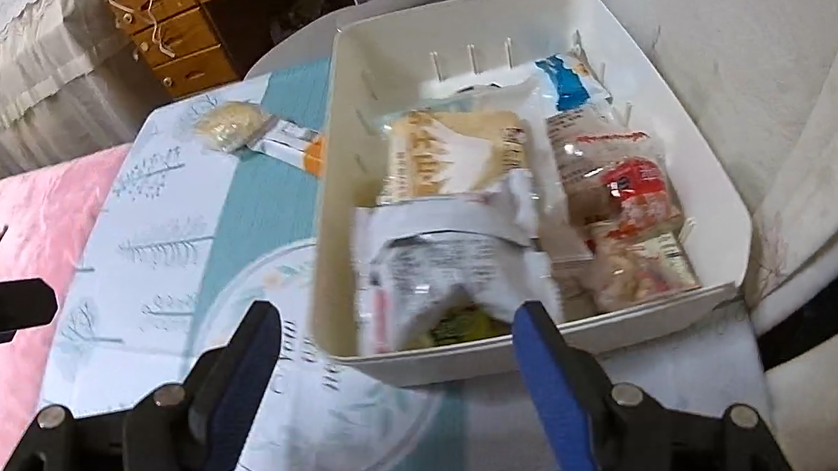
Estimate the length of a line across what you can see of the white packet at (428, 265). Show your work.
Actual size ≈ 9.6 cm
Opposite edges: (357, 280), (533, 245)
Apparent size = √((533 - 357)² + (280 - 245)²) = 179 px
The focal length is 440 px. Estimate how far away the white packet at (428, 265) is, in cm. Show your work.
Distance from the camera = focal length × actual size / apparent size = 440 × 9.6 / 179 = 23.6 cm
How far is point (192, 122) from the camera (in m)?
0.544
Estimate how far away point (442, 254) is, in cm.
21.4
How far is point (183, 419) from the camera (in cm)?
6.6
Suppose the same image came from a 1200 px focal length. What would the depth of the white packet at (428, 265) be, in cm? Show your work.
Distance from the camera = focal length × actual size / apparent size = 1200 × 9.6 / 179 = 64.4 cm
